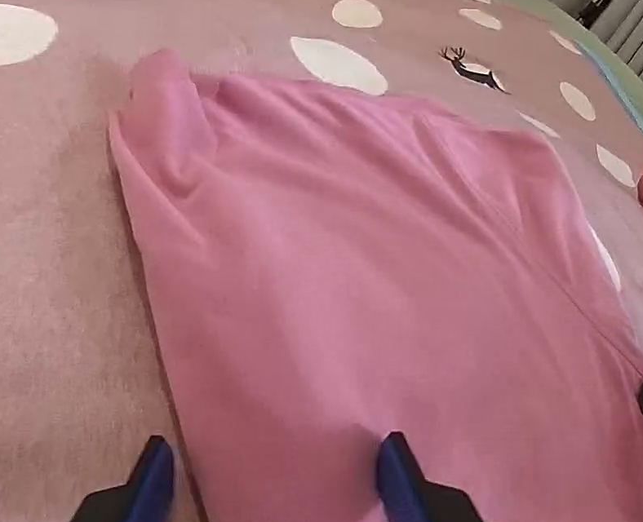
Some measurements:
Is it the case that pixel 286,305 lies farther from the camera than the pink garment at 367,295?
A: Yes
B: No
B
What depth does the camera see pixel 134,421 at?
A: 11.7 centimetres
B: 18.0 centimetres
A
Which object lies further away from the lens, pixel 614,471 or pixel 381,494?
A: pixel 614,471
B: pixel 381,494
A
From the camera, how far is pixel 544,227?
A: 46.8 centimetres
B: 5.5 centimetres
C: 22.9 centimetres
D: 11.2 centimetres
C
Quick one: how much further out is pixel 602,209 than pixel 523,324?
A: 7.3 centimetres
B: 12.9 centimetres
B
